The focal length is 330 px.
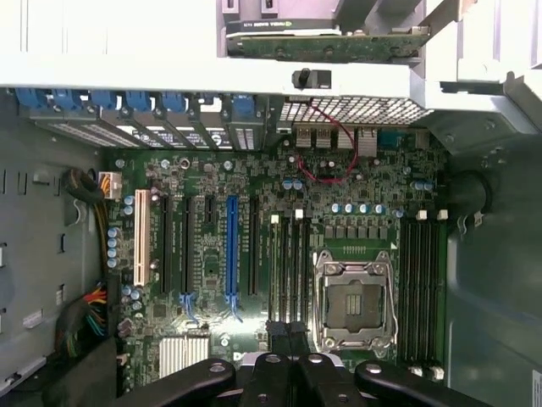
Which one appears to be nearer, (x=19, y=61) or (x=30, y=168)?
(x=19, y=61)

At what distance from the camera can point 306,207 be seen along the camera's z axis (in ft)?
1.048

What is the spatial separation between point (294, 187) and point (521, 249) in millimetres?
184

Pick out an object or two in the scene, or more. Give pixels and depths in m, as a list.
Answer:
- empty processor socket (356, 306): 0.319 m
- motherboard (255, 181): 0.318 m

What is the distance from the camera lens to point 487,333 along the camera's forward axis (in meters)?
0.270

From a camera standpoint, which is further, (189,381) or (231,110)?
(231,110)

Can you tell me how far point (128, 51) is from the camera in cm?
32.0

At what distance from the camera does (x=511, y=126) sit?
0.192 metres

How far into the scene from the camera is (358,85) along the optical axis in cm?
16.8

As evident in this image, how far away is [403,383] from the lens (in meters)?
0.094

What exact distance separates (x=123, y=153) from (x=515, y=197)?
12.98 inches

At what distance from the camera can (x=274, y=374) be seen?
0.097 m

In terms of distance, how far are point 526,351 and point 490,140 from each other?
0.489 ft

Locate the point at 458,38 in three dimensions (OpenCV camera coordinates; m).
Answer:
(0.192, -0.172, 0.337)

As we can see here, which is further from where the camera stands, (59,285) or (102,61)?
(59,285)

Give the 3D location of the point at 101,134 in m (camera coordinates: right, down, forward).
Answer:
(-0.128, -0.055, 0.251)

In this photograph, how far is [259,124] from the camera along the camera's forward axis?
20.9 centimetres

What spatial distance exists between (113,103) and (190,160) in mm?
121
